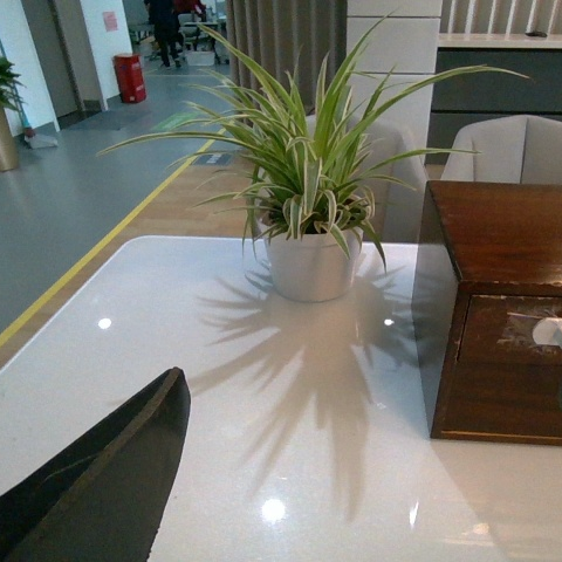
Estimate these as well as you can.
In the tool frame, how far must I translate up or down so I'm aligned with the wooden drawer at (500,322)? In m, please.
0.167m down
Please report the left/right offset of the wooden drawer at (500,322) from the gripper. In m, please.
0.148m to the right
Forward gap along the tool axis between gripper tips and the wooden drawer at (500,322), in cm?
26.8cm
